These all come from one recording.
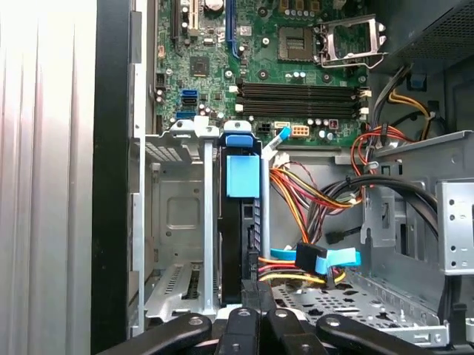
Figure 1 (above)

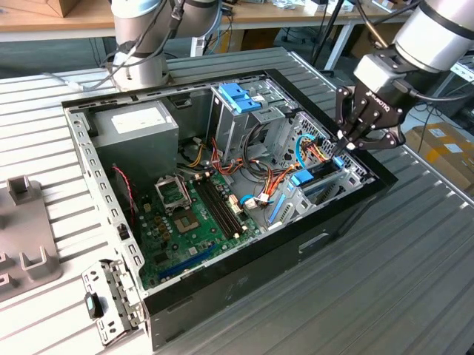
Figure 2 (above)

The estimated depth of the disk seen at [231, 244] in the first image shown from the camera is 185 millimetres.
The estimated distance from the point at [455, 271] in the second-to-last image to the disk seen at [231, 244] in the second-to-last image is 146 millimetres.
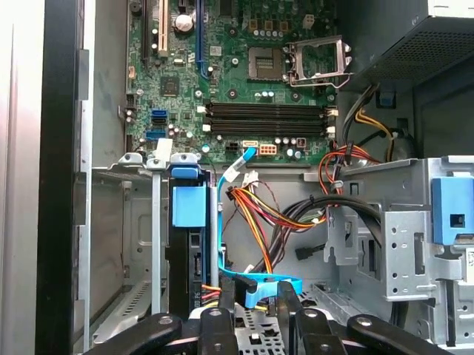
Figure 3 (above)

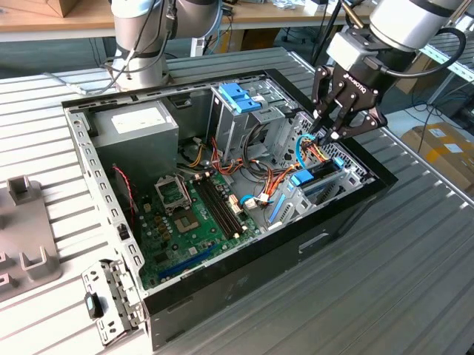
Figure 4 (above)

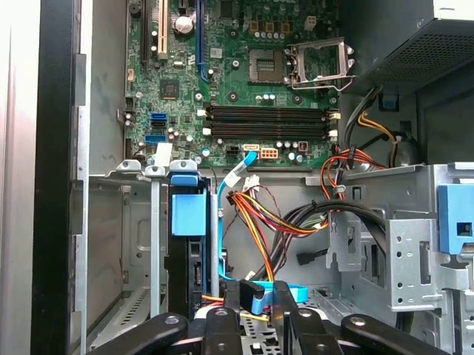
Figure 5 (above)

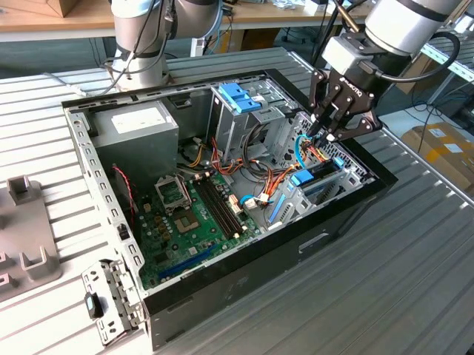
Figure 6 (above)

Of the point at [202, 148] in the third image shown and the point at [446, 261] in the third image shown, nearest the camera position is the point at [446, 261] in the third image shown.
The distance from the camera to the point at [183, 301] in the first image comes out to 207 millimetres.
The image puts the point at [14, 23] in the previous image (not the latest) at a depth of 333 millimetres.
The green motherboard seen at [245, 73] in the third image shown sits 342 millimetres from the camera.
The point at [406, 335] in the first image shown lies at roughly 177 millimetres from the camera.
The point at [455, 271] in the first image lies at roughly 188 millimetres from the camera.
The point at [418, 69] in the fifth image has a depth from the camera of 292 millimetres.
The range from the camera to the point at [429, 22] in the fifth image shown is 213 millimetres.
